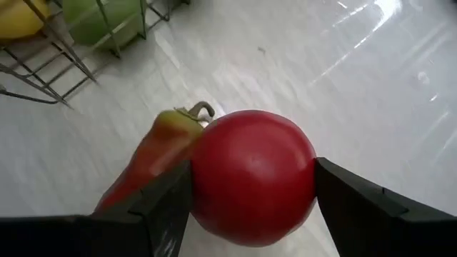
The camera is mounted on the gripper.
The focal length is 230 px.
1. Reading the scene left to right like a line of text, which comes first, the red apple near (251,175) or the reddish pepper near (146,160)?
The reddish pepper
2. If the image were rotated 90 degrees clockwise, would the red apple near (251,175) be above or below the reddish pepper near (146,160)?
Below
